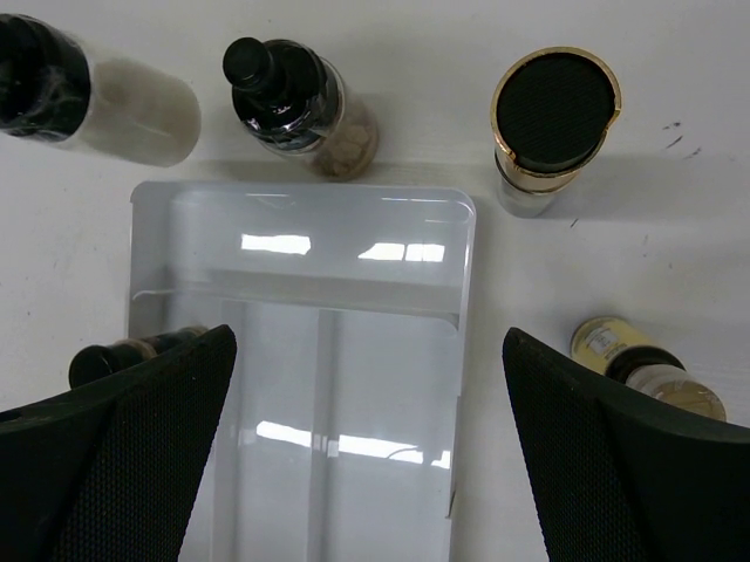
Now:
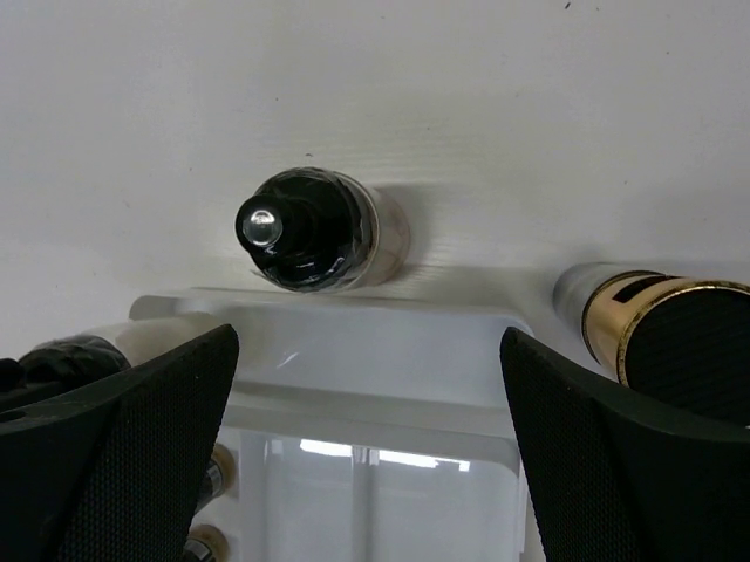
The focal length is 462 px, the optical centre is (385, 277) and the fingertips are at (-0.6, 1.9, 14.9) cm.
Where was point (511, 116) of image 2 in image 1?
[467, 36]
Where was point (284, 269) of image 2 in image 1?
[260, 120]
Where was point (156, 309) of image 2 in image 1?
[155, 196]
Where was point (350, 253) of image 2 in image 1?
[317, 107]
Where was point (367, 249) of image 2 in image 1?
[333, 112]
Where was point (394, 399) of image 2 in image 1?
[357, 281]
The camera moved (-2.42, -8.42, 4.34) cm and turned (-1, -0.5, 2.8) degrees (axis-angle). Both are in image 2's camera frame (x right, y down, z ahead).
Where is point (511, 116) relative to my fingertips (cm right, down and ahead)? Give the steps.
Same point in image 1: (467, 36)
Lens distortion: small
Without the rotation = (467, 36) rotated by (1, 0.5, -2.8) degrees = (460, 21)
Parallax in y = 21 - 116 = -95 px
Pixels from centre = 21 - 277 = -256 px
Depth = (focal length * move down - pixels from centre * move ahead) / parallax = (462 * (-8.42) - (-256) * 4.34) / (-95) = (-3890.04 - (-1111.04)) / (-95) = -2779 / (-95) = 29.3 cm
Right of the camera = (x - centre x) * depth / focal length = (511 - 385) * 29.3 / 462 = 8.0 cm
Down from the camera = (y - centre y) * depth / focal length = (116 - 277) * 29.3 / 462 = -10.2 cm
From the fingertips = (right, down, depth) - fingertips = (8.0, -10.2, 29.3) - (-0.6, 1.9, 14.9) = (8.6, -12.1, 14.4) cm
Between the fingers? no
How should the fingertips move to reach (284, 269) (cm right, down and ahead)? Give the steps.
Same point in image 1: (260, 120)
Lens distortion: small
Without the rotation = (260, 120) rotated by (1, 0.5, -2.8) degrees = (256, 118)
Parallax in y = 118 - 269 = -151 px
Pixels from centre = 118 - 277 = -159 px
Depth = (focal length * move down - pixels from centre * move ahead) / parallax = (462 * (-8.42) - (-159) * 4.34) / (-151) = (-3890.04 - (-690.06)) / (-151) = -3199.98 / (-151) = 21.2 cm
Right of the camera = (x - centre x) * depth / focal length = (284 - 385) * 21.2 / 462 = -4.6 cm
Down from the camera = (y - centre y) * depth / focal length = (269 - 277) * 21.2 / 462 = -0.4 cm
From the fingertips = (right, down, depth) - fingertips = (-4.6, -0.4, 21.2) - (-0.6, 1.9, 14.9) = (-4.0, -2.3, 6.3) cm
Between the fingers? no
